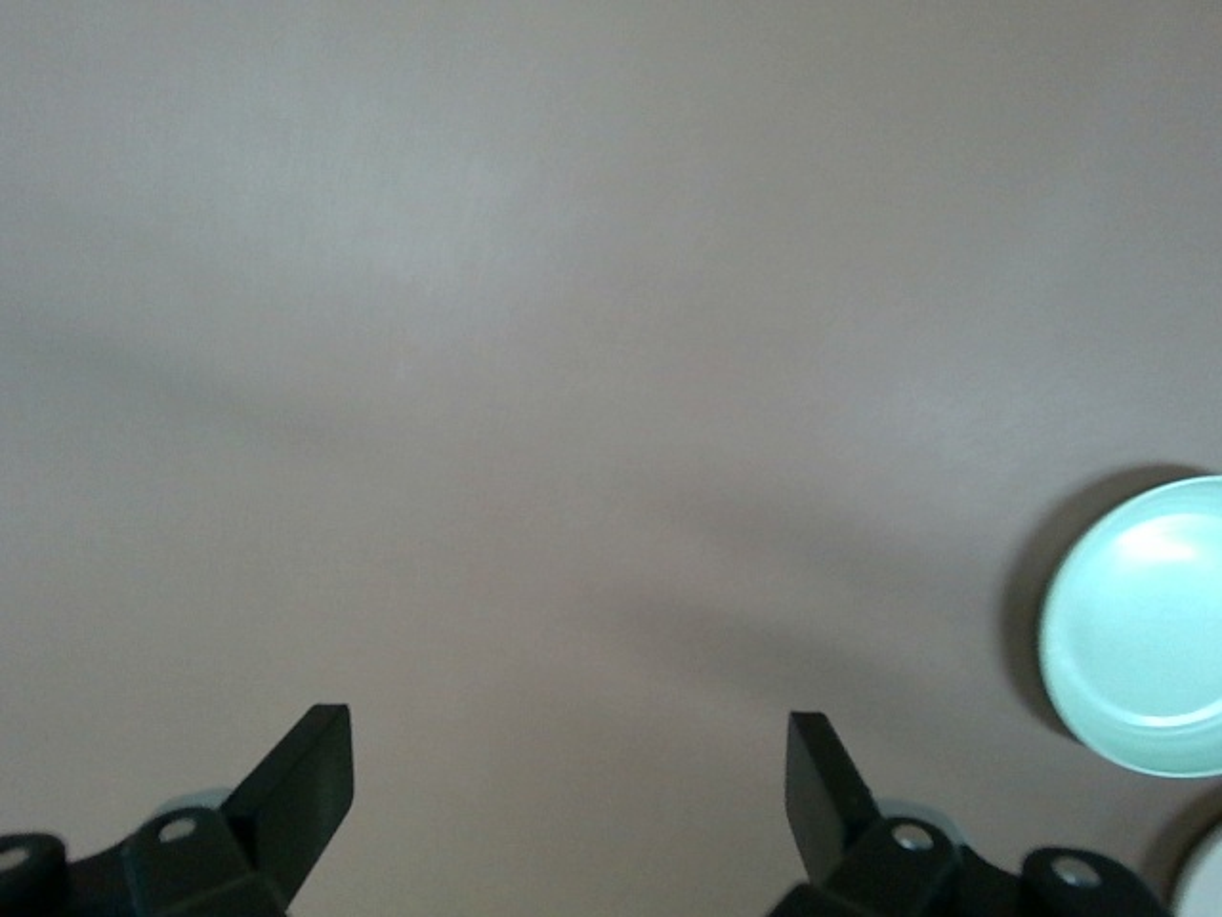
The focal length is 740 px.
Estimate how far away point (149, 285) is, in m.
0.45
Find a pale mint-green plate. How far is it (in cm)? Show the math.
Pixel: (1131, 625)
Endpoints: (1130, 499), (1130, 767)
Size in the image = 767 − 499 = 268 px
Physical size ≈ 17.8 cm
Distance = focal length × physical size ÷ size in the image = 740 × 17.8 ÷ 268 = 49.1 cm
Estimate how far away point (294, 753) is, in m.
0.13
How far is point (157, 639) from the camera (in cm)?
48.5
